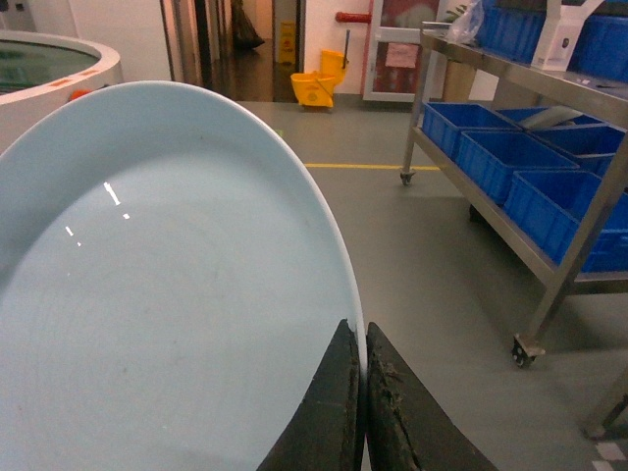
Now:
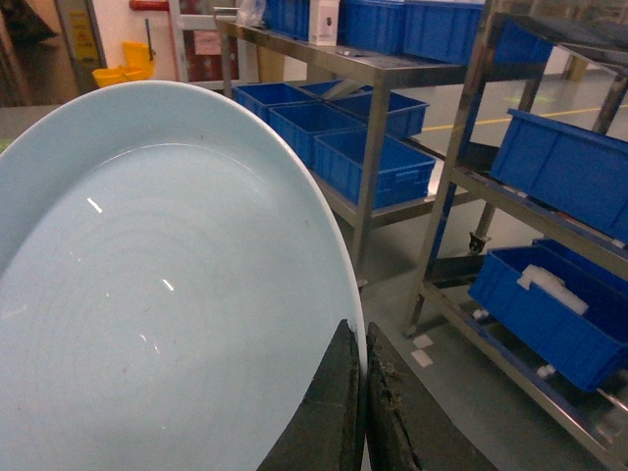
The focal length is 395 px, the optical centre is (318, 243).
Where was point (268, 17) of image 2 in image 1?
[482, 34]
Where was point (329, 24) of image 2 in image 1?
[564, 46]
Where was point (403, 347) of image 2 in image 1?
[582, 449]
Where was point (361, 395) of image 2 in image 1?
on the gripper
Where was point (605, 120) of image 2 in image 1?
out of view
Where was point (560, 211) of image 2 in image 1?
out of view
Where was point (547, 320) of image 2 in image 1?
out of view
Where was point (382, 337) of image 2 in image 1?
on the gripper
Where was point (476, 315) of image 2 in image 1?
out of view
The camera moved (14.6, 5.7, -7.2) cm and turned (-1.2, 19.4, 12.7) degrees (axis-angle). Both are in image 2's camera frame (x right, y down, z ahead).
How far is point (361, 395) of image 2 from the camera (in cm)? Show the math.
In image 1: it moves with the camera, so can't triangulate
Estimated depth ≈ 8.6 cm
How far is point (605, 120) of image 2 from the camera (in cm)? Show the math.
In image 1: out of view, so can't triangulate
Estimated depth ≈ 136.2 cm
